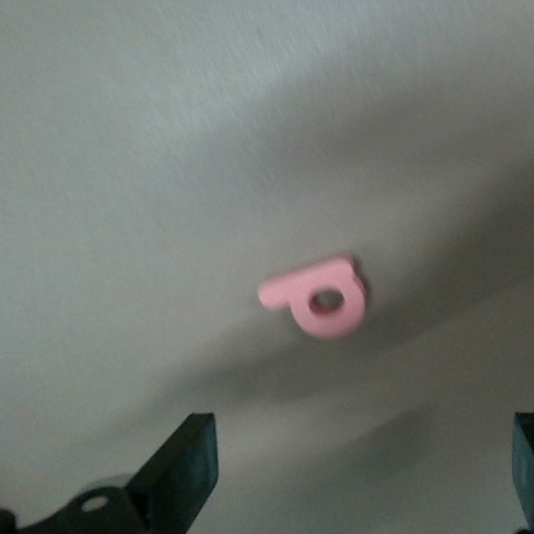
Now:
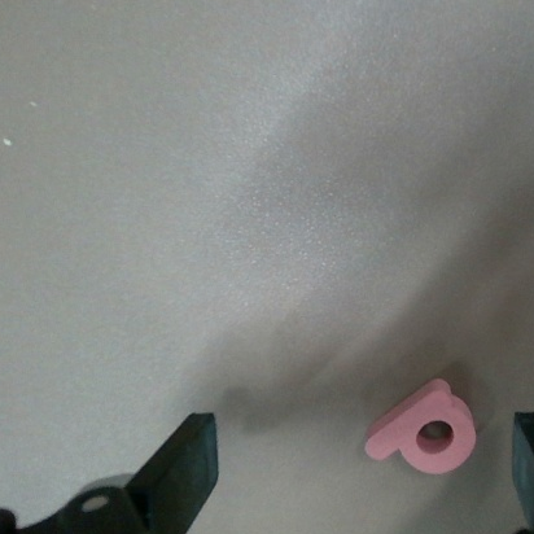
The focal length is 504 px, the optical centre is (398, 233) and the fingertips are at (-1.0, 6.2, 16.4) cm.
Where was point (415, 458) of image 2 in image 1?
[301, 314]
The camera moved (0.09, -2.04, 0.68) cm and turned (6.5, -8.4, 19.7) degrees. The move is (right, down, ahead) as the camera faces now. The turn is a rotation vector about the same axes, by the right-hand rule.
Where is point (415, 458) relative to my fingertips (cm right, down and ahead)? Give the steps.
Match in image 1: (301, 314)
Lens distortion: small
With the camera's turn undone = (301, 314) rotated by (-6.5, 8.4, -19.7) degrees = (416, 388)
Disparity in y = 388 − 458 = -70 px
Pixels from centre = 388 − 233 = 155 px
Depth = (focal length × move down − pixels from centre × move ahead) ÷ disparity = (504 × (-2.04) − 155 × 0.68) ÷ (-70) = (-1028.16 − 105.4) ÷ (-70) = -1133.56 ÷ (-70) = 16.2 cm
Right of the camera = (x − centre x) × depth ÷ focal length = (415 − 398) × 16.2 ÷ 504 = 0.5 cm
Down from the camera = (y − centre y) × depth ÷ focal length = (458 − 233) × 16.2 ÷ 504 = 7.2 cm
Offset = (right, down, depth) − fingertips = (0.5, 7.2, 16.2) − (-1.0, 6.2, 16.4) = (1.5, 1.0, -0.2) cm
Between the fingers? maybe
